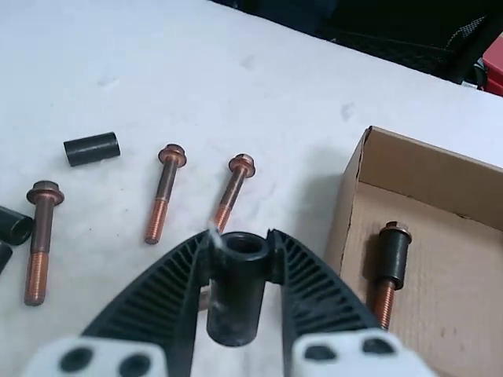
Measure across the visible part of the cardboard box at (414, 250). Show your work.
Actual span ≈ 13.8 cm
Opposite edges: (414, 140), (414, 349)
Span in the image = 349 - 140 = 209 px
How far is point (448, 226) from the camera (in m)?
0.279
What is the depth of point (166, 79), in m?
0.347
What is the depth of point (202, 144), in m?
0.299
